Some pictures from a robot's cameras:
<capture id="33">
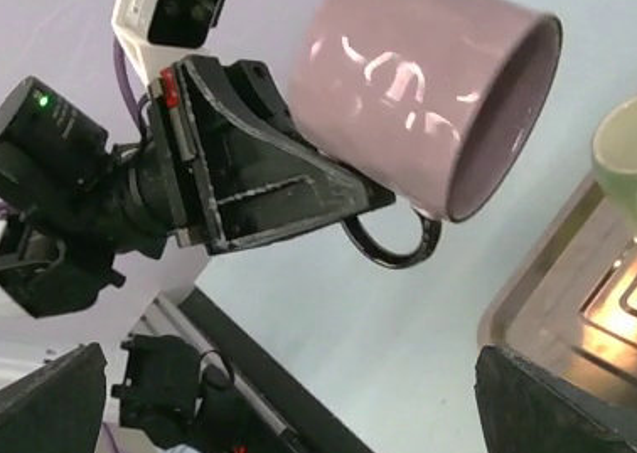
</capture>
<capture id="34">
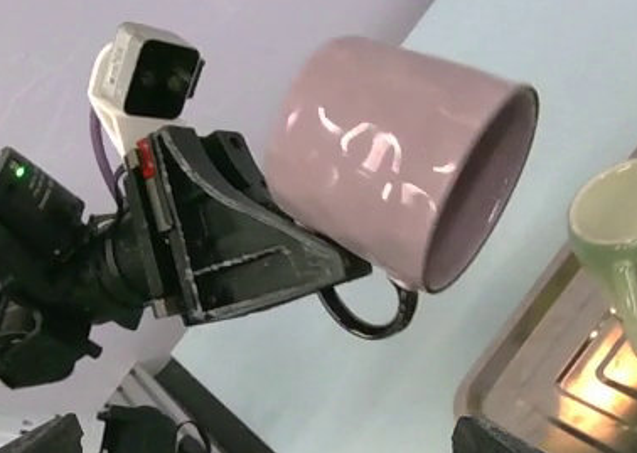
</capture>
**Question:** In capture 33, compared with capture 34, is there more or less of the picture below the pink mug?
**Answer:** more

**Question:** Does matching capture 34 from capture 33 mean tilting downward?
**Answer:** no

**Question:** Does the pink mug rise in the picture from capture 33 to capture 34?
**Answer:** no

